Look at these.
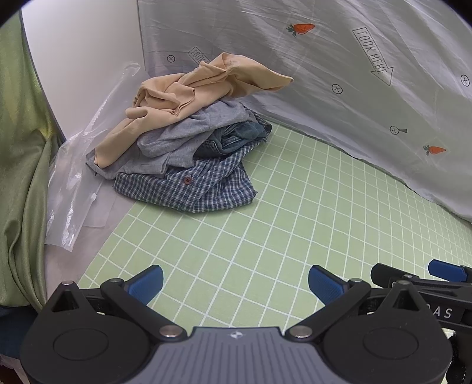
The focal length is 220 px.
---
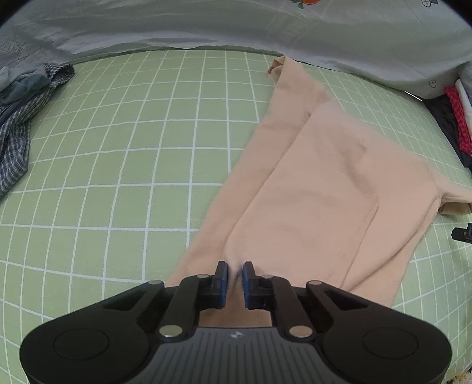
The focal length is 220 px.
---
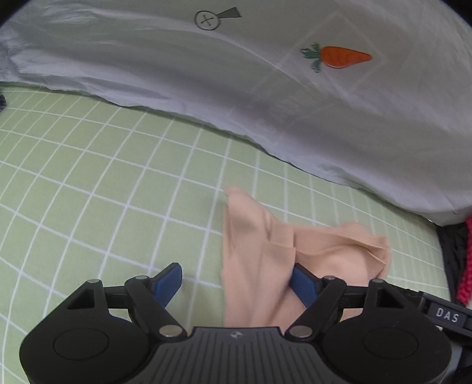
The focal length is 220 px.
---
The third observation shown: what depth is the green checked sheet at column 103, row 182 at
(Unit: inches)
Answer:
The green checked sheet at column 103, row 182 sits about 7.1 in away.
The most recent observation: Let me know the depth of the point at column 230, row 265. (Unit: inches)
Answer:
Approximately 7.0 in.
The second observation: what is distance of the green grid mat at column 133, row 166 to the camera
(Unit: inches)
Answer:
8.3 in or so.
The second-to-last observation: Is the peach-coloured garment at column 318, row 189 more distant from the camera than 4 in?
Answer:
yes
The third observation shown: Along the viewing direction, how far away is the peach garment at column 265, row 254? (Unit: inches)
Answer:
Maybe 6.6 in.
